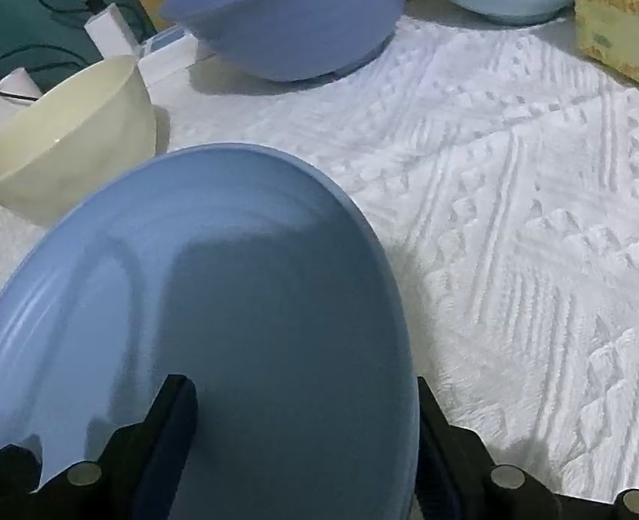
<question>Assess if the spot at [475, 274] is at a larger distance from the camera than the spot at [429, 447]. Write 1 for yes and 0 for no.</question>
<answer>1</answer>
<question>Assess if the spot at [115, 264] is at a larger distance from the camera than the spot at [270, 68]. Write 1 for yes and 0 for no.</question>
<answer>0</answer>
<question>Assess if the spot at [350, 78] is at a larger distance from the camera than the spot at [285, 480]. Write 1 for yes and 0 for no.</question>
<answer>1</answer>
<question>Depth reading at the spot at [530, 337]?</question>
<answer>~5.2 in.</answer>
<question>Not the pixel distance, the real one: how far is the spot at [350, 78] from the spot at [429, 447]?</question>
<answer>~9.2 in.</answer>
